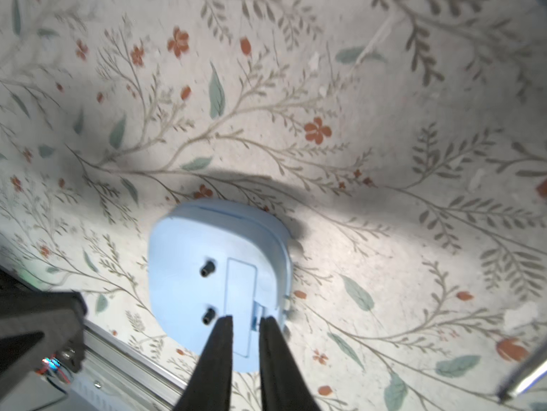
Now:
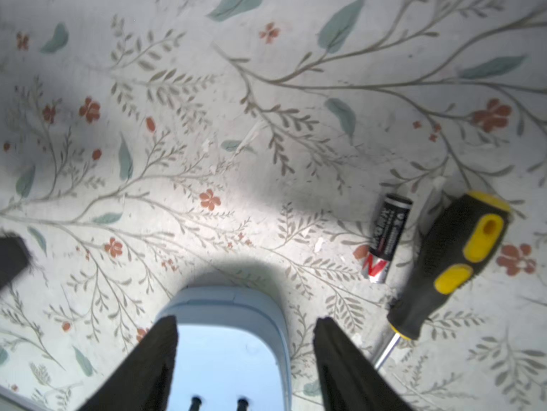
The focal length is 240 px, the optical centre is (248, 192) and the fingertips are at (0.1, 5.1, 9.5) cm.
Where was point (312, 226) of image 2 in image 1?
[468, 153]
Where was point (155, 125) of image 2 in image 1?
[251, 46]
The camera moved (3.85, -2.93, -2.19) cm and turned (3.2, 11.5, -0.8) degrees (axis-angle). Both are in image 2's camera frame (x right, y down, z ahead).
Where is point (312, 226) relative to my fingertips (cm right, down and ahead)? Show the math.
In image 1: (468, 153)
Lens distortion: small
Corrected for the turn = (468, 153) rotated by (-3.2, -11.5, 0.8) degrees = (392, 173)
Disparity in x = 392 − 312 = 80 px
Pixels from centre = 392 − 248 = 144 px
Depth = (focal length × move right − pixels from centre × move ahead) / disparity = (240 × 3.85 − 144 × (-2.19)) / 80 = (924 − (-315.36)) / 80 = 1239.36 / 80 = 15.5 cm
Right of the camera ≈ 4.2 cm
Down from the camera ≈ 2.0 cm
Offset = (right, down, depth) − fingertips = (4.2, 2.0, 15.5) − (0.1, 5.1, 9.5) = (4.1, -3.1, 6.0) cm
Between the fingers? no
